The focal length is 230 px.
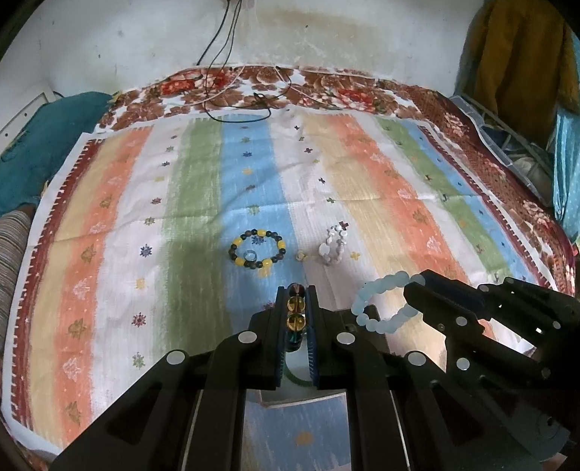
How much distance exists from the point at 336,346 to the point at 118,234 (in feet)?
1.352

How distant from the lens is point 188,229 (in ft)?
1.166

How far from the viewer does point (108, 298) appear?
0.258 metres

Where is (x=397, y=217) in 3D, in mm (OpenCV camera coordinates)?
(211, -37, 419)

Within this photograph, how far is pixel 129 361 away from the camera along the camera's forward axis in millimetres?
212

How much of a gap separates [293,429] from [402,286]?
0.679ft

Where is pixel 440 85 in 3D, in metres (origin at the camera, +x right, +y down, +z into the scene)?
(0.834, -0.845, 0.877)

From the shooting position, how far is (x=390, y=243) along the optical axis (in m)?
0.379

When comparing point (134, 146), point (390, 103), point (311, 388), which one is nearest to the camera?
point (311, 388)

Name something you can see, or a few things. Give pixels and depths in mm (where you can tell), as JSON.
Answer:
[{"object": "yellow-and-dark bead bracelet", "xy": [258, 249]}, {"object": "white shell-bead bracelet", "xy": [334, 244]}, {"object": "pale blue bead bracelet", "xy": [382, 306]}, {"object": "striped cloth", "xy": [367, 170], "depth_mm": 498}, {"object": "floral bedsheet", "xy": [329, 88], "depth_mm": 747}]

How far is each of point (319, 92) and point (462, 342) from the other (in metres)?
0.876

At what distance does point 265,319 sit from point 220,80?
927mm

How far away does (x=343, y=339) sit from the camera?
0.240 ft

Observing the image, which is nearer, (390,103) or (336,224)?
(336,224)

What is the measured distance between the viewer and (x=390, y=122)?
0.703 metres

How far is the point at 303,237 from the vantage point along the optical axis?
1.208 ft

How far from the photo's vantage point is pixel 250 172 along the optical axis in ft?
1.488

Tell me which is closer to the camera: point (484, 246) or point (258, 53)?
point (484, 246)
